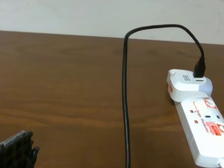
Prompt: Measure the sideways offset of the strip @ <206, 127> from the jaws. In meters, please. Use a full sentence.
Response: Laterally, the strip @ <206, 127> lies away from the gripper tips by 0.108 meters right.

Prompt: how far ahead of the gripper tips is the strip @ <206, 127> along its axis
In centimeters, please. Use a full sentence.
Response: The approach-axis offset between the TCP and the strip @ <206, 127> is 17.0 centimeters.

